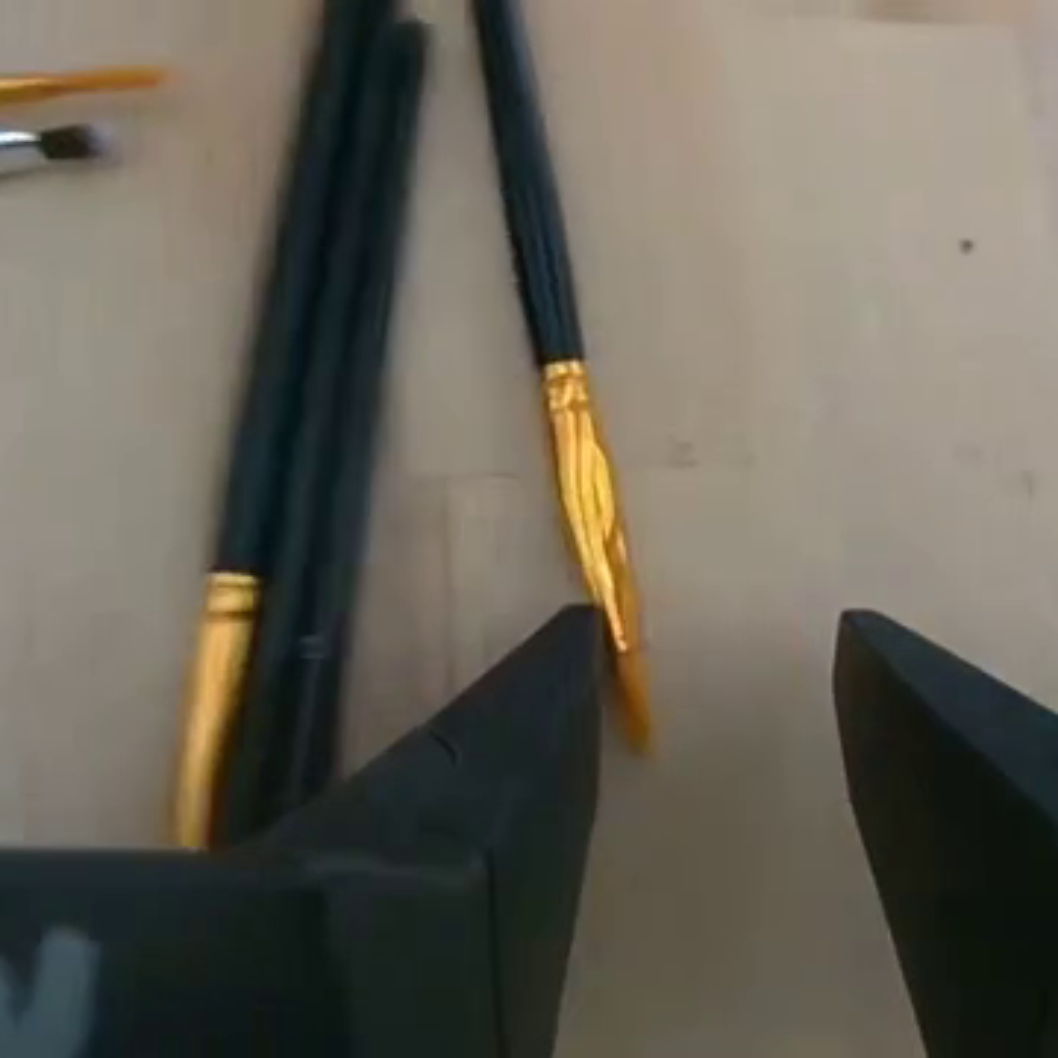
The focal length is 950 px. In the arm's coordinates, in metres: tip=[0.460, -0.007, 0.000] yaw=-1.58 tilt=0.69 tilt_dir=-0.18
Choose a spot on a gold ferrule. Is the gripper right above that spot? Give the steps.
Gold ferrule: at (583, 465)
Where the gripper would land: (728, 701)
Error right in the image ≈ -0.018 m
Error up in the image ≈ 0.027 m
Image right, in the arm's axes = (cos(yaw), sin(yaw)) = (cos(-1.58), sin(-1.58)) = (-0.009, -1.000)
Image up, in the arm's axes = (-sin(yaw), cos(yaw)) = (1.000, -0.009)
Move = error right × image right + error up × image up = -0.018 × (-0.009, -1.000) + 0.027 × (1.000, -0.009) = (0.027, 0.018) m
New position = tip + move = (0.460, -0.007) + (0.027, 0.018) = (0.487, 0.011) m
Distance to move = √(0.027² + 0.018²) = 0.032 m
Lined up (within 0.02 m)? 0.032 ≥ 0.02, so no
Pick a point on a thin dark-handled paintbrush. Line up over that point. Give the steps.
Thin dark-handled paintbrush: at (530, 195)
Where the gripper would land: (728, 701)
Error right in the image ≈ -0.027 m
Error up in the image ≈ 0.062 m
Image right, in the arm's axes = (cos(yaw), sin(yaw)) = (cos(-1.58), sin(-1.58)) = (-0.009, -1.000)
Image up, in the arm's axes = (-sin(yaw), cos(yaw)) = (1.000, -0.009)
Move = error right × image right + error up × image up = -0.027 × (-0.009, -1.000) + 0.062 × (1.000, -0.009) = (0.062, 0.026) m
New position = tip + move = (0.460, -0.007) + (0.062, 0.026) = (0.522, 0.019) m
Distance to move = √(0.062² + 0.026²) = 0.067 m
Lined up already (within 0.02 m)? 0.067 ≥ 0.02, so no
